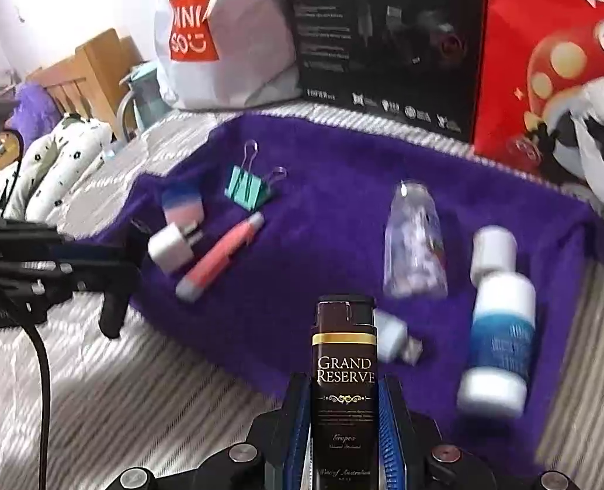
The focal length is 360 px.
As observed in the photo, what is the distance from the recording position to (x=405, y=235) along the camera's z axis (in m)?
0.212

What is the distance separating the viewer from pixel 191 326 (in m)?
0.201

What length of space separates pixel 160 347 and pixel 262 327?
0.081m

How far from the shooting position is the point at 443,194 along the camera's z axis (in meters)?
0.262

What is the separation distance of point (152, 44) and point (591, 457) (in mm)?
1020

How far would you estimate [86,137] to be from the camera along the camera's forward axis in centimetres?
98.8

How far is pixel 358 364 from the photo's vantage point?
11.5 cm

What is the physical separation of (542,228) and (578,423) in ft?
0.441

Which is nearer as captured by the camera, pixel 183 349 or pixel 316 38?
pixel 183 349

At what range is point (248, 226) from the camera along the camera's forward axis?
0.898 feet

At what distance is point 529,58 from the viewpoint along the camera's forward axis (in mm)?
203

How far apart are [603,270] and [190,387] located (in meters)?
0.310

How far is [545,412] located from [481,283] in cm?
9.3

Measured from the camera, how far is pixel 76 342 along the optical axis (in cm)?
25.9

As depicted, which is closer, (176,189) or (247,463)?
(247,463)

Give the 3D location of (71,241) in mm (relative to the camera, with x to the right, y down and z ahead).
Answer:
(-152, -8, 201)

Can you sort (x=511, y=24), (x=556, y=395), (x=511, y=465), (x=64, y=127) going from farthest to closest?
(x=64, y=127) → (x=511, y=24) → (x=556, y=395) → (x=511, y=465)

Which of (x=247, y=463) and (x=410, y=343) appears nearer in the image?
(x=247, y=463)

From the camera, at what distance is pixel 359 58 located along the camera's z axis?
332 mm

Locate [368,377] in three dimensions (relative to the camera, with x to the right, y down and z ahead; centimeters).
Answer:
(2.2, 4.4, 11.2)

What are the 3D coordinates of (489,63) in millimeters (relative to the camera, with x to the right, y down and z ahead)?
(145, -155, 239)

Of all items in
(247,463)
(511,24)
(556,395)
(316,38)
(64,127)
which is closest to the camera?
(247,463)

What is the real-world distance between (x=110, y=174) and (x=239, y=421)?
1.277ft
